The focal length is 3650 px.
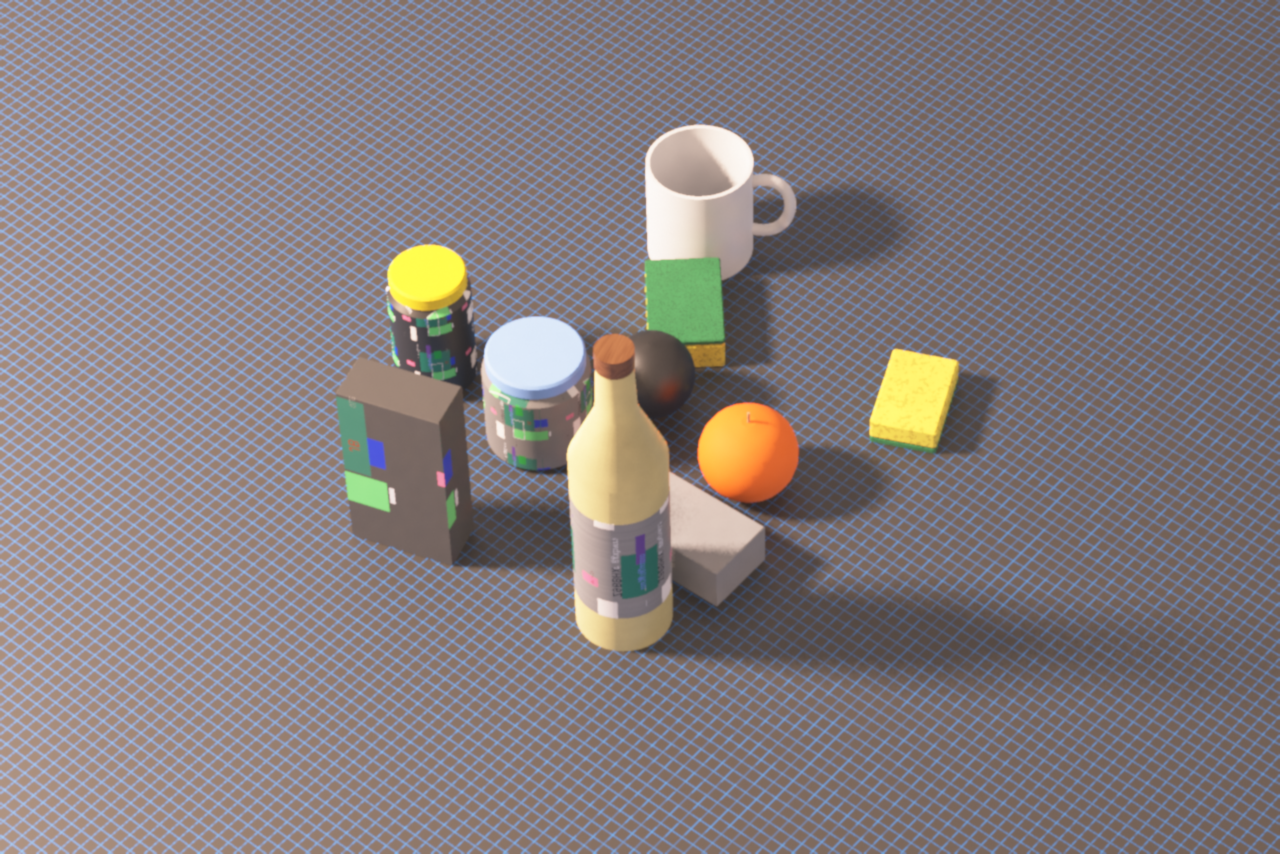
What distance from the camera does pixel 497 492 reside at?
295.9cm

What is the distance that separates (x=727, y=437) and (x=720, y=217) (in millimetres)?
245

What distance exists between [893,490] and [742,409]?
0.143 meters

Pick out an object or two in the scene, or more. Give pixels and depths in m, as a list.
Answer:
- ball (662, 372): 2.959 m
- box (405, 460): 2.833 m

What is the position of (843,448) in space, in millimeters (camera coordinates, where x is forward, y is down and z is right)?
(2984, 18, 166)

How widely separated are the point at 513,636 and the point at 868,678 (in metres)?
0.279

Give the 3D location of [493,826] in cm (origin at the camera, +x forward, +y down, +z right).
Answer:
(273.4, 29.9, -11.0)

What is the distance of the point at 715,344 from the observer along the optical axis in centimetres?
302.7

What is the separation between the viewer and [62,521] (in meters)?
2.949

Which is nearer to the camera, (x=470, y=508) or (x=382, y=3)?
(x=470, y=508)

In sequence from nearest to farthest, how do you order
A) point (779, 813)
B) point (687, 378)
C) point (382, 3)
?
point (779, 813) → point (687, 378) → point (382, 3)

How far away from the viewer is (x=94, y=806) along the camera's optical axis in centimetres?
275.5

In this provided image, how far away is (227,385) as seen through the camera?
3.047 m

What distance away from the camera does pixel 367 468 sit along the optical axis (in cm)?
286.0

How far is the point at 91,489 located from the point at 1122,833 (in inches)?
34.69

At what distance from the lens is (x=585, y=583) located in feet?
9.198

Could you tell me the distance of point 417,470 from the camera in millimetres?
2836
